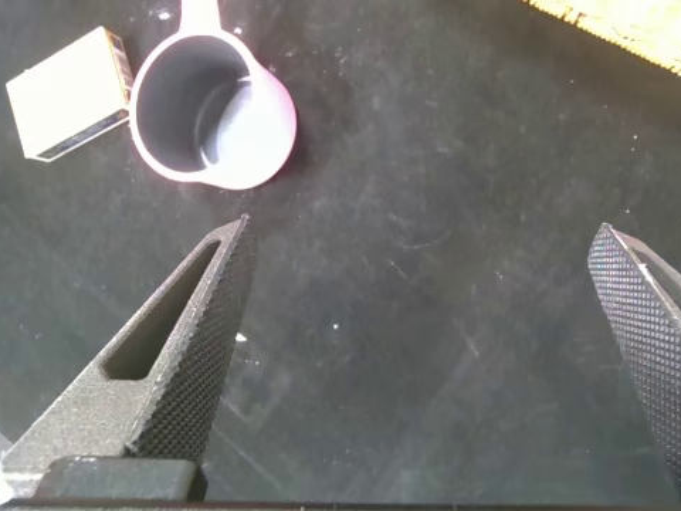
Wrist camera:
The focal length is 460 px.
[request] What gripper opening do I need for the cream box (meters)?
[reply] 0.066
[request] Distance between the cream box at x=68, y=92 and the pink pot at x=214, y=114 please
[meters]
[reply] 0.115
